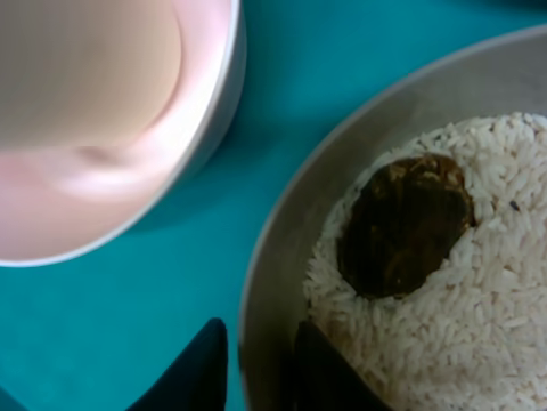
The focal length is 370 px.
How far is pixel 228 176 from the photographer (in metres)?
0.125

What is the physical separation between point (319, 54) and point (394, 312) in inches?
3.13

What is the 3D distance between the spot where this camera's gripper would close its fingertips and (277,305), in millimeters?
10

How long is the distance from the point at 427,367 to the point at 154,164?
0.347 ft

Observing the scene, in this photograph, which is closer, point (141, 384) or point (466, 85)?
point (466, 85)

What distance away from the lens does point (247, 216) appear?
12.5 centimetres

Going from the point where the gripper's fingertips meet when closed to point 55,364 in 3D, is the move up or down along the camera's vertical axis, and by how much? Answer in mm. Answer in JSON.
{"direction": "down", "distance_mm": 30}

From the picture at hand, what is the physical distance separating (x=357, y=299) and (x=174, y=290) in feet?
0.218

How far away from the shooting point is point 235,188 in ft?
0.411

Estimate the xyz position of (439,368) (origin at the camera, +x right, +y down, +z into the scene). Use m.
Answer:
(0.045, 0.044, 0.101)

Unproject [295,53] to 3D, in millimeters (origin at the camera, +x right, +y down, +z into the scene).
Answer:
(7, -48, 117)

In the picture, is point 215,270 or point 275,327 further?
point 215,270

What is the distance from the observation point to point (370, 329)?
0.102 metres

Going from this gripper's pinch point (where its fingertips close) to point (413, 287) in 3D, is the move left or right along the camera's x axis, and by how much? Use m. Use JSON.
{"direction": "right", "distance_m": 0.041}

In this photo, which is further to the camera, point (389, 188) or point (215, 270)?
point (215, 270)

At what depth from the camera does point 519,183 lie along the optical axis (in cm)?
9.3

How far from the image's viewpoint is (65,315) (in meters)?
0.143

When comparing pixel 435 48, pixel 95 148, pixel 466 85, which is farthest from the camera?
pixel 95 148

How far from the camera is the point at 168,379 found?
63 millimetres

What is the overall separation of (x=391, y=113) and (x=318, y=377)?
0.056 m

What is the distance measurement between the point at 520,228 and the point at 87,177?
13.4cm

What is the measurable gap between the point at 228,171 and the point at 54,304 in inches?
3.55

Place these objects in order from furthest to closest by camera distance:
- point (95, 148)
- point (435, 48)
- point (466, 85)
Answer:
point (95, 148) > point (435, 48) > point (466, 85)

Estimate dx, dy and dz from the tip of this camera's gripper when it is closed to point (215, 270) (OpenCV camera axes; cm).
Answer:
(-1.6, -1.2, 3.4)

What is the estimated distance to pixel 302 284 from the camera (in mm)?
106

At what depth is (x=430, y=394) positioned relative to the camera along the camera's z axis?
10.3cm

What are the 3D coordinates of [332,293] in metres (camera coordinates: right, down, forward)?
(0.016, 0.025, 0.105)
